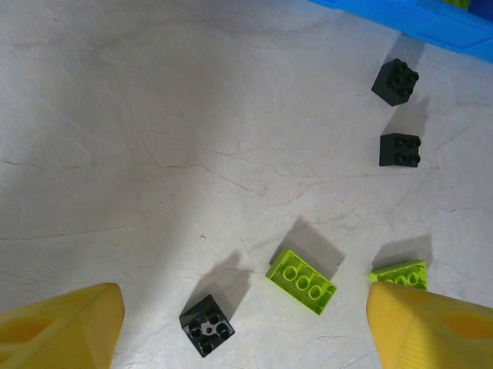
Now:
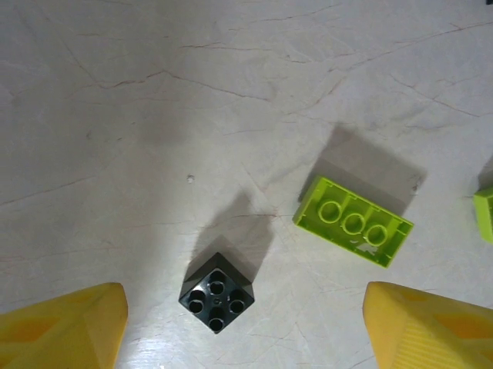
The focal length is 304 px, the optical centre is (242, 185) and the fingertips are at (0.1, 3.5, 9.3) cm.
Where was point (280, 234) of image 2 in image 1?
[254, 285]
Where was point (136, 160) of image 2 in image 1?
[168, 219]
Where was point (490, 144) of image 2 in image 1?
[378, 243]
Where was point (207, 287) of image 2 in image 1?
[205, 319]
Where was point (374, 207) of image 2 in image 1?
[316, 273]
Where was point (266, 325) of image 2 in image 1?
[233, 357]
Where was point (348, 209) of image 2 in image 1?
[300, 273]
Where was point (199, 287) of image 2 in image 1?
[198, 319]
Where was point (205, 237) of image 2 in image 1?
[203, 282]
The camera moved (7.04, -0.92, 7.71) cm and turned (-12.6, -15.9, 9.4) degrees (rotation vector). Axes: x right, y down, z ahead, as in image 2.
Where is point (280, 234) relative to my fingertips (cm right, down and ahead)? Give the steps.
Same point in image 1: (254, 285)
Lens distortion: small
With the camera's turn undone = (254, 285) rotated by (12.6, 15.9, -9.4) degrees = (350, 208)
Parallax in x = 350 - 280 = 70 px
Pixels from centre = 350 - 242 = 108 px
Depth = (focal length · move right - pixels from centre · move ahead) / parallax = (304 · 7.04 - 108 · 7.71) / 70 = (2140.16 - 832.68) / 70 = 1307.48 / 70 = 18.7 cm
Right of the camera = (x - centre x) · depth / focal length = (280 - 242) · 18.7 / 304 = 2.3 cm
Down from the camera = (y - centre y) · depth / focal length = (234 - 185) · 18.7 / 304 = 3.0 cm
From the fingertips = (right, down, depth) - fingertips = (2.3, 3.0, 18.7) - (0.1, 3.5, 9.3) = (2.2, -0.5, 9.4) cm
If I closed now, would that point be between the fingertips? no
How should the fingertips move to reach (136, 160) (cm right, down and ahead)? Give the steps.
Same point in image 1: (168, 219)
Lens distortion: small
With the camera's turn undone = (168, 219) rotated by (12.6, 15.9, -9.4) degrees = (255, 156)
Parallax in x = 255 - 136 = 119 px
Pixels from centre = 255 - 242 = 13 px
Depth = (focal length · move right - pixels from centre · move ahead) / parallax = (304 · 7.04 - 13 · 7.71) / 119 = (2140.16 - 100.23) / 119 = 2039.93 / 119 = 17.1 cm
Right of the camera = (x - centre x) · depth / focal length = (136 - 242) · 17.1 / 304 = -6.0 cm
Down from the camera = (y - centre y) · depth / focal length = (160 - 185) · 17.1 / 304 = -1.4 cm
From the fingertips = (right, down, depth) - fingertips = (-6.0, -1.4, 17.1) - (0.1, 3.5, 9.3) = (-6.1, -4.9, 7.8) cm
If I closed now, would that point be between the fingertips? no
